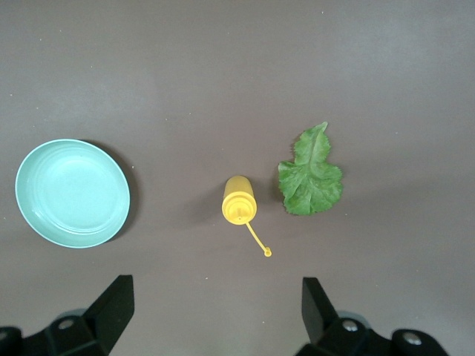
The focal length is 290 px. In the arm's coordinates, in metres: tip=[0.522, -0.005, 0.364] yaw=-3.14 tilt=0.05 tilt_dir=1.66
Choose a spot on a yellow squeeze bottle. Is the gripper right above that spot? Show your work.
Yellow squeeze bottle: pixel (240, 205)
Going straight down, the gripper lands at: (229, 191)
Error right in the picture: about 0.015 m
Error up in the picture: about -0.012 m
Picture right, in the arm's axes = (cos(yaw), sin(yaw)) = (cos(-3.14), sin(-3.14)) = (-1.000, -0.002)
Picture up, in the arm's axes = (-sin(yaw), cos(yaw)) = (0.002, -1.000)
Move = error right * picture right + error up * picture up = 0.015 * (-1.000, -0.002) + (-0.012) * (0.002, -1.000) = (-0.015, 0.012) m
Goal = tip + move = (0.522, -0.005) + (-0.015, 0.012) = (0.507, 0.007) m
Distance to move = sqrt((-0.015)^2 + 0.012^2) = 0.019 m
Lined up (within 0.02 m)? 0.019 < 0.02, so yes
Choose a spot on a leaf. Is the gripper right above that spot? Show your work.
Leaf: pixel (310, 187)
Going straight down, the gripper lands at: (229, 191)
Error right in the picture: about 0.145 m
Error up in the picture: about -0.016 m
Picture right, in the arm's axes = (cos(yaw), sin(yaw)) = (cos(-3.14), sin(-3.14)) = (-1.000, -0.002)
Picture up, in the arm's axes = (-sin(yaw), cos(yaw)) = (0.002, -1.000)
Move = error right * picture right + error up * picture up = 0.145 * (-1.000, -0.002) + (-0.016) * (0.002, -1.000) = (-0.145, 0.016) m
Goal = tip + move = (0.522, -0.005) + (-0.145, 0.016) = (0.377, 0.011) m
Distance to move = sqrt((-0.145)^2 + 0.016^2) = 0.146 m
Lined up (within 0.02 m)? 0.146 >= 0.02, so no
